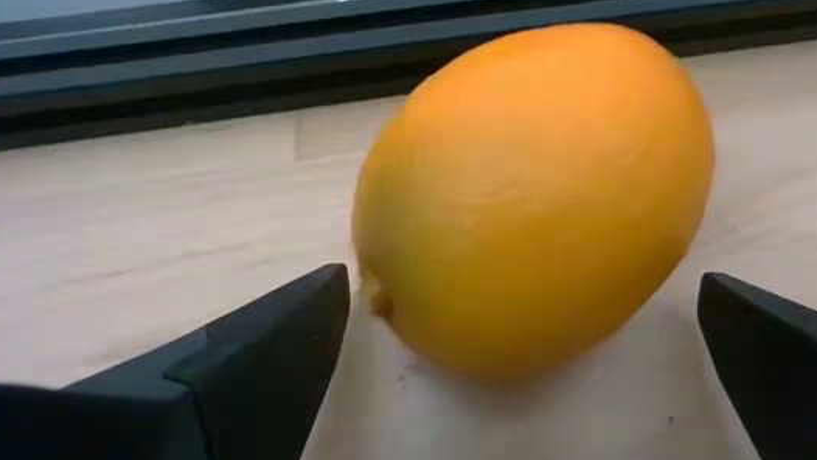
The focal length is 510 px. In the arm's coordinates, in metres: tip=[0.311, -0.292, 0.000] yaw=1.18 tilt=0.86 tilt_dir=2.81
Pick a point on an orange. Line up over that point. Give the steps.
Orange: at (536, 198)
Where the gripper would land: (531, 286)
Error right in the image ≈ 0.001 m
Error up in the image ≈ 0.001 m
Image right, in the arm's axes = (cos(yaw), sin(yaw)) = (cos(1.18), sin(1.18)) = (0.381, 0.925)
Image up, in the arm's axes = (-sin(yaw), cos(yaw)) = (-0.925, 0.381)
Move = error right × image right + error up × image up = 0.001 × (0.381, 0.925) + 0.001 × (-0.925, 0.381) = (-0.001, 0.001) m
Goal = tip + move = (0.311, -0.292) + (-0.001, 0.001) = (0.310, -0.291) m
Distance to move = √((-0.001)² + 0.001²) = 0.001 m
Lined up before moving (within 0.02 m)? 0.001 < 0.02, so yes
